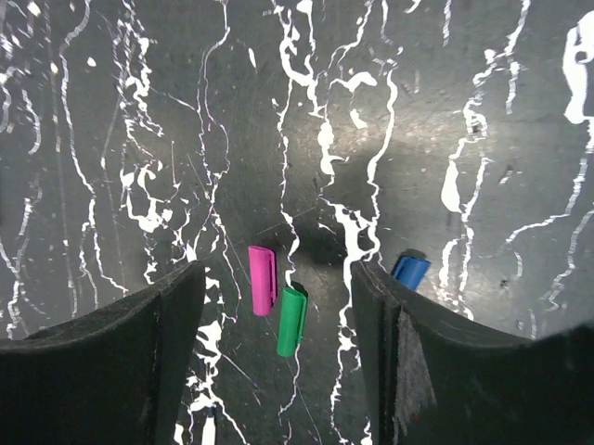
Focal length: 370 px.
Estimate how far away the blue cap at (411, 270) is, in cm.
19.7
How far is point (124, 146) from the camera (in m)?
0.227
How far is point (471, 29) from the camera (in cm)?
18.4
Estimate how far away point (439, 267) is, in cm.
20.7
